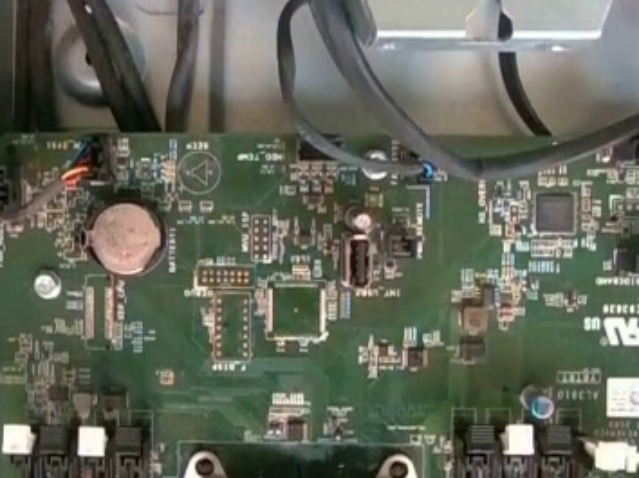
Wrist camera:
How far does the surface at (228,323) lie from the point of view of this shot? Round it. Answer: 21 centimeters
From this vantage point, how far off is the surface at (407,154)? Round it. Answer: 21 centimeters
So how far is the surface at (405,251) from the surface at (179,89)? Round it. Answer: 8 centimeters
How far apart are the surface at (434,175) and the surface at (531,352) in real space, point to point? Round it. Answer: 6 centimeters
How far apart are the surface at (560,91) and the surface at (228,323) in real space, point to point? Round it. Answer: 12 centimeters
Give the depth of the surface at (434,175) relative to the camera. Round it. Answer: 21 centimeters
i need the depth for the surface at (560,91)
Round it. Answer: 22 centimeters
